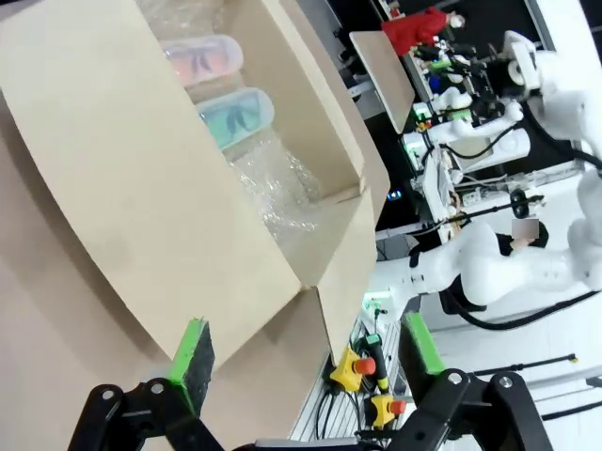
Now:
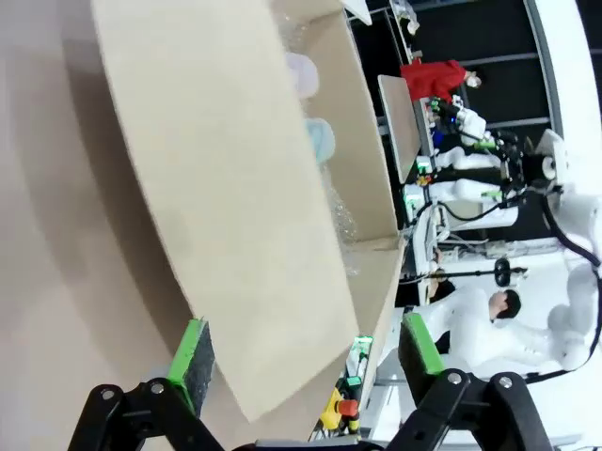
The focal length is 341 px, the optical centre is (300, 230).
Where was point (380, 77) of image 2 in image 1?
[352, 34]
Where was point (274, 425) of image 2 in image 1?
[254, 389]
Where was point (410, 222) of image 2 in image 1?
[417, 170]
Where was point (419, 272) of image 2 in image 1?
[436, 219]
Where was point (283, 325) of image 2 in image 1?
[205, 286]
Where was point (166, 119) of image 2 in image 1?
[59, 134]
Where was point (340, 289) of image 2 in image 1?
[266, 244]
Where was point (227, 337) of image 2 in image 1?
[148, 304]
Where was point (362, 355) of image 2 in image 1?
[378, 311]
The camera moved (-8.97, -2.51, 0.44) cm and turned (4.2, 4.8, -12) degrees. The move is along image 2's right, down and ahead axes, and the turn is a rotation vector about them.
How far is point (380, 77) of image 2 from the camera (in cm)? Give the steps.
In image 1: (352, 34)
Lens distortion: too large to triangulate
Depth ≈ 159.3 cm
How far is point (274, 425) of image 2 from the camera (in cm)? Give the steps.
In image 1: (254, 389)
Lens distortion: too large to triangulate
Depth ≈ 32.7 cm
